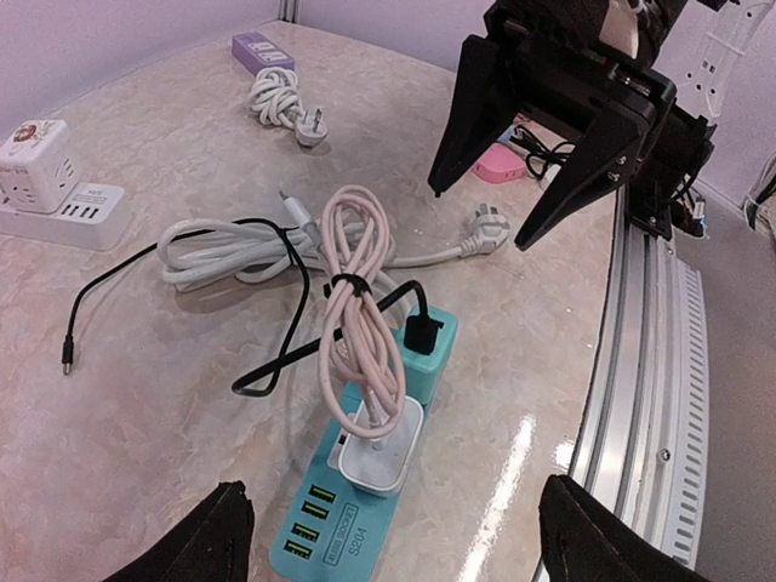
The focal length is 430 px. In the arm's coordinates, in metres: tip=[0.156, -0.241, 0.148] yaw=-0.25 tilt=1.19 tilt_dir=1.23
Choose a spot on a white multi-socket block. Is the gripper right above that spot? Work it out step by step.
White multi-socket block: pixel (50, 195)
Going straight down, the gripper lands at: (349, 552)
Error right in the image ≈ -0.256 m
Error up in the image ≈ 0.210 m
Image right, in the arm's axes = (cos(yaw), sin(yaw)) = (cos(-0.25), sin(-0.25)) = (0.969, -0.247)
Image up, in the arm's axes = (-sin(yaw), cos(yaw)) = (0.247, 0.969)
Move = error right * image right + error up * image up = -0.256 * (0.969, -0.247) + 0.210 * (0.247, 0.969) = (-0.196, 0.267) m
New position = tip + move = (0.156, -0.241) + (-0.196, 0.267) = (-0.040, 0.026) m
Length of the move = sqrt((-0.196)^2 + 0.267^2) = 0.331 m
Lined up (within 0.02 m)? 0.331 >= 0.02, so no
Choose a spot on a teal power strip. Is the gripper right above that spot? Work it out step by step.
Teal power strip: pixel (319, 534)
Going straight down, the gripper lands at: (349, 552)
Error right in the image ≈ -0.015 m
Error up in the image ≈ 0.009 m
Image right, in the arm's axes = (cos(yaw), sin(yaw)) = (cos(-0.25), sin(-0.25)) = (0.969, -0.247)
Image up, in the arm's axes = (-sin(yaw), cos(yaw)) = (0.247, 0.969)
Move = error right * image right + error up * image up = -0.015 * (0.969, -0.247) + 0.009 * (0.247, 0.969) = (-0.012, 0.012) m
New position = tip + move = (0.156, -0.241) + (-0.012, 0.012) = (0.144, -0.229) m
Length of the move = sqrt((-0.012)^2 + 0.012^2) = 0.017 m
Lined up (within 0.02 m)? 0.017 < 0.02, so yes
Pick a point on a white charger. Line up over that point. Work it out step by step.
White charger: pixel (381, 455)
Going straight down, the gripper lands at: (349, 552)
Error right in the image ≈ 0.007 m
Error up in the image ≈ 0.036 m
Image right, in the arm's axes = (cos(yaw), sin(yaw)) = (cos(-0.25), sin(-0.25)) = (0.969, -0.247)
Image up, in the arm's axes = (-sin(yaw), cos(yaw)) = (0.247, 0.969)
Move = error right * image right + error up * image up = 0.007 * (0.969, -0.247) + 0.036 * (0.247, 0.969) = (0.016, 0.033) m
New position = tip + move = (0.156, -0.241) + (0.016, 0.033) = (0.172, -0.208) m
Length of the move = sqrt(0.016^2 + 0.033^2) = 0.037 m
Already lined up (within 0.02 m)? 0.037 >= 0.02, so no
